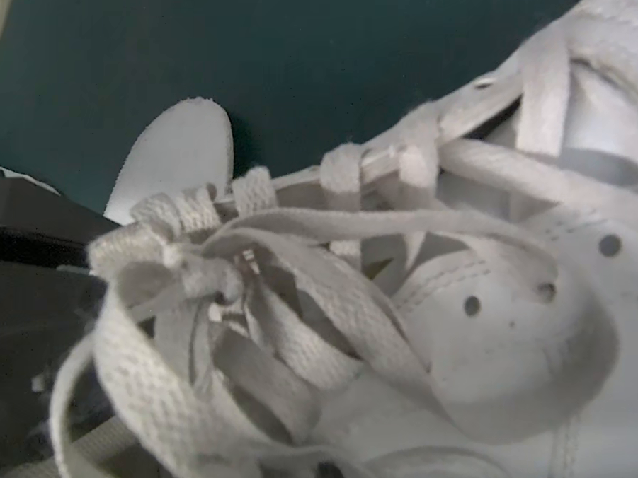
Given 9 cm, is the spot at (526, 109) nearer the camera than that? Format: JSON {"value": false}
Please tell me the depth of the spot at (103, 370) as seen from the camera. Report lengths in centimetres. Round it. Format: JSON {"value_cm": 7}
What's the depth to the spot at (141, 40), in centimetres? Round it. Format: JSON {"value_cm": 28}
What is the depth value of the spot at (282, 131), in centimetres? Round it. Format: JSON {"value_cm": 24}
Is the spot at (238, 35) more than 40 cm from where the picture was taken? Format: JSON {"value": false}
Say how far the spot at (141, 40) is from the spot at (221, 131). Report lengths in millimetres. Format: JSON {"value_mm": 98}
